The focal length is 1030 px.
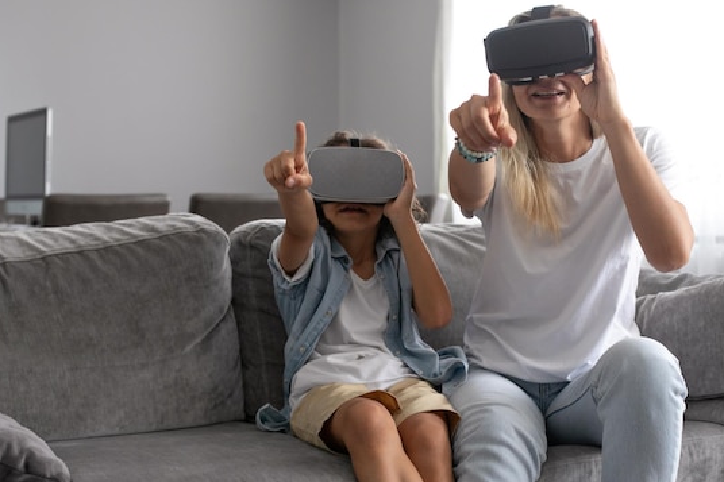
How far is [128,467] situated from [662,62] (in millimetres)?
3160

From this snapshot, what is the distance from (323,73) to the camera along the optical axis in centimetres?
626

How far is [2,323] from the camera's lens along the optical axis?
5.52 ft

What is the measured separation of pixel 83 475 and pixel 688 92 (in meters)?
3.12

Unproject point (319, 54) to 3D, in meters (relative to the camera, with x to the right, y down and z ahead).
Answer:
(-0.26, -1.14, 6.24)

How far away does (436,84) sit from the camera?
5.23 meters

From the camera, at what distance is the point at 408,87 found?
5.65 metres

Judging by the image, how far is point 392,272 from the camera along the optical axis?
1.82 metres

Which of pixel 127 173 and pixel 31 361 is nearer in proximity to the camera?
pixel 31 361

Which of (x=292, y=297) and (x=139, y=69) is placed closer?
(x=292, y=297)

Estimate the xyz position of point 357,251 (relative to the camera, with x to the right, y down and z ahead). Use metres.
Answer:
(-0.01, 0.02, 1.84)

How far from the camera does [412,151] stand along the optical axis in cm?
563

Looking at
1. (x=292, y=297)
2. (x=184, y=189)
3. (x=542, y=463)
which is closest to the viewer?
(x=542, y=463)

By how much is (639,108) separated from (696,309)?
8.04ft

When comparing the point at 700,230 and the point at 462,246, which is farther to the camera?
the point at 700,230

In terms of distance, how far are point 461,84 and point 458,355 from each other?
357 cm

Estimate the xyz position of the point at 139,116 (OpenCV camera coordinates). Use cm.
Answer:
(-122, -68, 564)

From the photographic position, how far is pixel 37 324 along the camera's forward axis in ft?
5.59

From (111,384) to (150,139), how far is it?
4104 mm

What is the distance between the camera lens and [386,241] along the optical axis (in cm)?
185

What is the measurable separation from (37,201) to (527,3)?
2.34 m

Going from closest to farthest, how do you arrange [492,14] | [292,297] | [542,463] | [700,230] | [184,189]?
[542,463]
[292,297]
[700,230]
[492,14]
[184,189]

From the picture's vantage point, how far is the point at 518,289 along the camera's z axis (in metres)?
1.68
